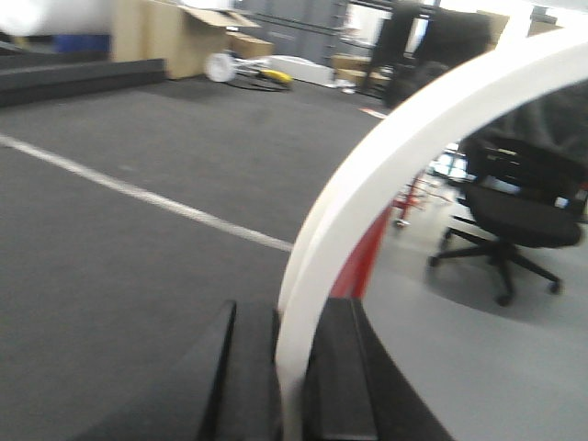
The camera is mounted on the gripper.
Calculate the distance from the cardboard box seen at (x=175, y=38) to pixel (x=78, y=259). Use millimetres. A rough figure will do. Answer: 1088 mm
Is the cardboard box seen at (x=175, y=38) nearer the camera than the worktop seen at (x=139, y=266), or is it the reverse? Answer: the worktop
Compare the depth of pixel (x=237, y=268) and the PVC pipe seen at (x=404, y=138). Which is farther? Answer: pixel (x=237, y=268)
